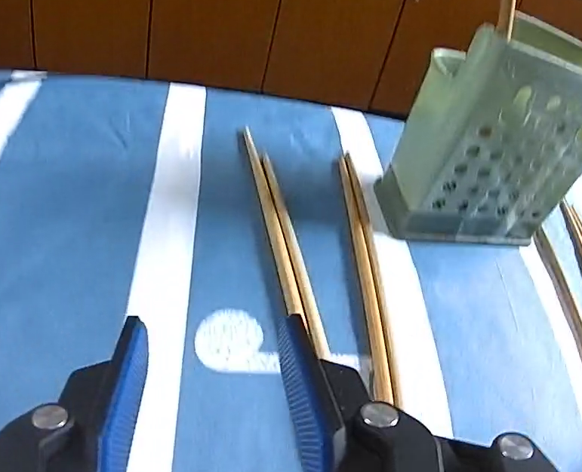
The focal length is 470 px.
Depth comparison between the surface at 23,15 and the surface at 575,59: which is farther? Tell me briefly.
The surface at 23,15 is deeper.
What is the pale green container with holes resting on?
It is resting on the blue and white striped cloth.
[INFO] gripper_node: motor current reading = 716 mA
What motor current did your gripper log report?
The log reported a motor current of 716 mA.
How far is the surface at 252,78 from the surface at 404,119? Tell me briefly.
approx 59.2 centimeters
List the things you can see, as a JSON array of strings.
["thin wooden sticks", "pale green perforated holder", "blue and white striped cloth", "brown panels", "gripper fingers"]
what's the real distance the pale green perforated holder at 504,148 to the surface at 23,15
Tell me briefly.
Roughly 145.9 centimeters.
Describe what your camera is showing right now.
Several thin wooden sticks lie on a blue and white striped cloth near a pale green holder with holes in its side, with dark gripper fingers at the bottom of the view and brown panels behind.
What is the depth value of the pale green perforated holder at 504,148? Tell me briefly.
Looks like 24.7 centimeters.
